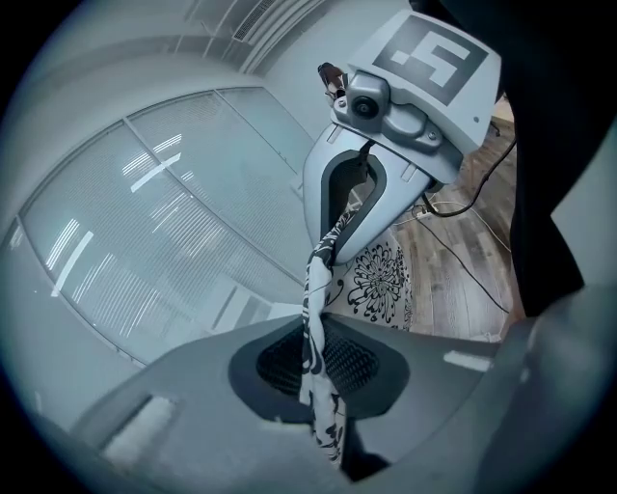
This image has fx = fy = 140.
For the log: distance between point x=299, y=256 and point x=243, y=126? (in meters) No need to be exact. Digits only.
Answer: 1.57
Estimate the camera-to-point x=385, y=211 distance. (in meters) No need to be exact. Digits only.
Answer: 0.09
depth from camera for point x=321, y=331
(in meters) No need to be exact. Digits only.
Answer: 0.09
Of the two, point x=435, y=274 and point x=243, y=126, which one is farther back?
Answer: point x=243, y=126
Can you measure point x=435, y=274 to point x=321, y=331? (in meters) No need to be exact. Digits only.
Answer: 1.04
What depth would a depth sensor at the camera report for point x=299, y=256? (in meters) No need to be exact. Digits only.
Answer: 1.43
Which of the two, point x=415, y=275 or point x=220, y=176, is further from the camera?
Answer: point x=220, y=176
